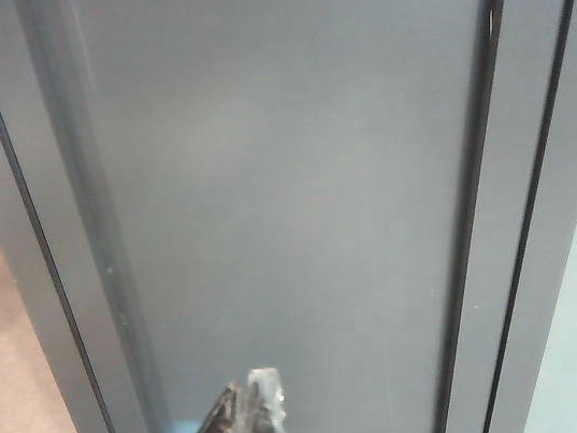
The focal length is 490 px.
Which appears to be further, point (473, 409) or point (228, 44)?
point (473, 409)

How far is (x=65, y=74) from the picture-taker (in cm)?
22.1

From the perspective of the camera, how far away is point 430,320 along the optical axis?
11.93 inches

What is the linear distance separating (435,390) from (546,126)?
19.3cm

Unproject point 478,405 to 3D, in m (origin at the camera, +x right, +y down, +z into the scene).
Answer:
(0.125, 0.124, 0.324)

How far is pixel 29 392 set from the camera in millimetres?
1270

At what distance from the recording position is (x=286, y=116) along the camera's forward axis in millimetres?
238

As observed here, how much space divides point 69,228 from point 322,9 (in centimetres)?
16.9

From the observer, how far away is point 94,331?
0.297 meters

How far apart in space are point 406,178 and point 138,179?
0.140m

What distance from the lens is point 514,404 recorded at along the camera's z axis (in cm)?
32.2

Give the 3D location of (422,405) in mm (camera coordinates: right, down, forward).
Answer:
(93, 130, 342)

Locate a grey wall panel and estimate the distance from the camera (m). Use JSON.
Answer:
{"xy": [286, 182], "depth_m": 0.256}

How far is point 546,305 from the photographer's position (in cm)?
28.1

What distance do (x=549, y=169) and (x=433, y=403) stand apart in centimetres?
18.5

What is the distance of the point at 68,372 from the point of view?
0.310 metres

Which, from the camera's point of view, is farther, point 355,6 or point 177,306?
point 177,306
